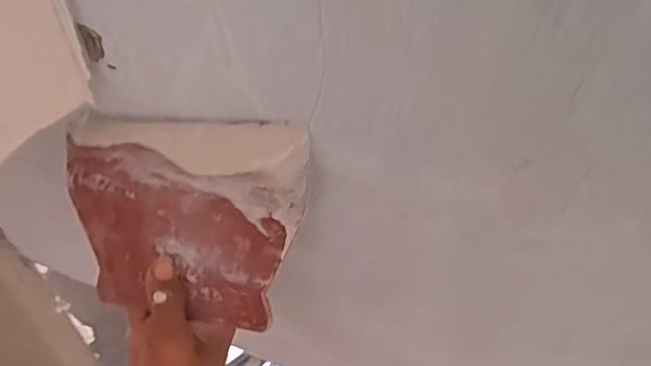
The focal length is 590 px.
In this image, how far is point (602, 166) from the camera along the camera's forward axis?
0.30 metres

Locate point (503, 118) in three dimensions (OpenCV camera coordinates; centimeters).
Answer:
(9.2, -3.3, 30.4)

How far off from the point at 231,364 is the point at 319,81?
0.97 metres

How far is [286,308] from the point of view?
1.733ft

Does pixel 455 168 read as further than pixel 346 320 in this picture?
No

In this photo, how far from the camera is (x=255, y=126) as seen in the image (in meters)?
0.39

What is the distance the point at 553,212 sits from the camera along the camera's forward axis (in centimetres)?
32.7

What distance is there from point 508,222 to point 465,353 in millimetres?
165

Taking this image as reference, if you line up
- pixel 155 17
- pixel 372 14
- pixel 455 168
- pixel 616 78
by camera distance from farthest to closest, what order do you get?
pixel 155 17, pixel 455 168, pixel 372 14, pixel 616 78

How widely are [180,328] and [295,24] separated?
21.7cm

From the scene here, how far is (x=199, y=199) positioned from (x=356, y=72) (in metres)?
0.15

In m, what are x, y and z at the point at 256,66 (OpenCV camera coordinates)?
(-0.042, -0.072, 0.364)

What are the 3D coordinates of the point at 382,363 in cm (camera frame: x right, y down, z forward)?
(5.3, 16.8, 54.9)

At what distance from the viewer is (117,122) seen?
446 millimetres

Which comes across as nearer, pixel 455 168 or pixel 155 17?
pixel 455 168

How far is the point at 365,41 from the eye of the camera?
0.31 meters

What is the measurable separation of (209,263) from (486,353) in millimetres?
221

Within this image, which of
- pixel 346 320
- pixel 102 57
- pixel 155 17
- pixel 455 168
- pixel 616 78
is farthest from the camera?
pixel 346 320

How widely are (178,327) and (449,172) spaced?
20.9 cm

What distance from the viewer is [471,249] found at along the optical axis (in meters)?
0.38

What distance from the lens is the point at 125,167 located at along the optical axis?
44.7cm

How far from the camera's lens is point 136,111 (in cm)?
44.2
